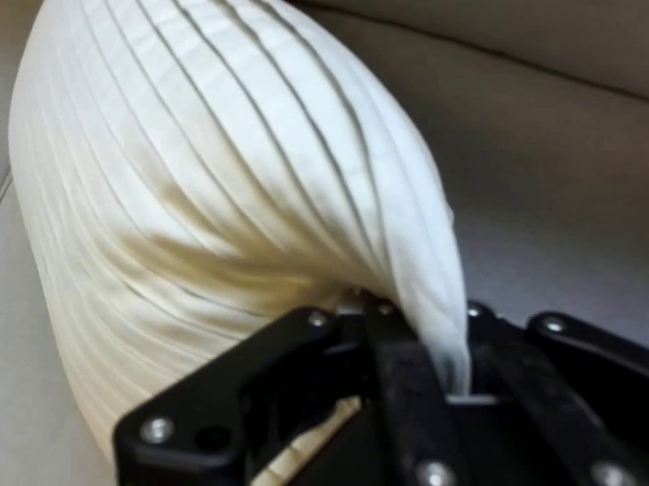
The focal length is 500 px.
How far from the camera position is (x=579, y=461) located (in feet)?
0.242

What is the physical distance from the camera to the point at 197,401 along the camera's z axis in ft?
0.301

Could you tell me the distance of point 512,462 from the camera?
0.275 ft

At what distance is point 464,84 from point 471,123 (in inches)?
1.35

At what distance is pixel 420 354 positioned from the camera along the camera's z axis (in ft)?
0.335

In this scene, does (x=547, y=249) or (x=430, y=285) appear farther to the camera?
(x=547, y=249)

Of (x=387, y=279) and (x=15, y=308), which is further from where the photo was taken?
(x=15, y=308)

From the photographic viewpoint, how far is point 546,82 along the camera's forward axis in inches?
16.13

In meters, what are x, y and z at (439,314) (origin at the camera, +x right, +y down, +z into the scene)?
(0.027, 0.017, 0.120)

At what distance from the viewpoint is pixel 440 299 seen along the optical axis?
120 mm

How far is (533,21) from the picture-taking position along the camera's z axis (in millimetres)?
357

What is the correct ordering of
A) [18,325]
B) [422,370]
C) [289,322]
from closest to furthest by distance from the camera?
[422,370] < [289,322] < [18,325]

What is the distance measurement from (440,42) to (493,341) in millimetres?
372

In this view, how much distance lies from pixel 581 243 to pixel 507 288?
0.065 meters

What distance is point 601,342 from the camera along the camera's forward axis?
117 millimetres

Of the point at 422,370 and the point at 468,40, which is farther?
the point at 468,40

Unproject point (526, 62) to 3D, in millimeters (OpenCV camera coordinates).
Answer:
(165, -148, 414)

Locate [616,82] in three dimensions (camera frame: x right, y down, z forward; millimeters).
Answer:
(220, -121, 386)

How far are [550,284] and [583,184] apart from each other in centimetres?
8.3

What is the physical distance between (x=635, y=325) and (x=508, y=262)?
0.098m

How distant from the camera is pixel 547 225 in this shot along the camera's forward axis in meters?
0.395

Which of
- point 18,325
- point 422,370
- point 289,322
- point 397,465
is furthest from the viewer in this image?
point 18,325

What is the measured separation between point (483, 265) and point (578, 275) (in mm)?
68
